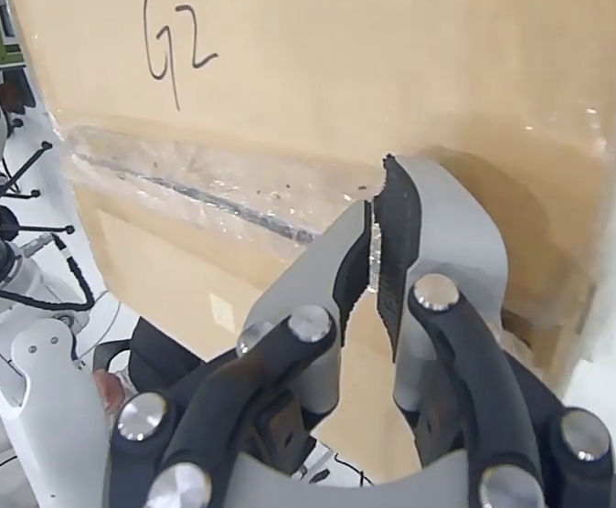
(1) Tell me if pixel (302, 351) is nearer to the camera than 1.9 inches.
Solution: no
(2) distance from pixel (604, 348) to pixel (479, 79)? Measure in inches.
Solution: 9.8 inches
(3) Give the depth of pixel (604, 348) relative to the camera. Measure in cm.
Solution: 27.4 centimeters
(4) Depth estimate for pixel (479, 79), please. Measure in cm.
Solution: 11.0 centimeters
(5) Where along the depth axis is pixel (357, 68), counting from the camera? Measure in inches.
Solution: 5.2 inches
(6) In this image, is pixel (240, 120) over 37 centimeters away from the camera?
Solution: no
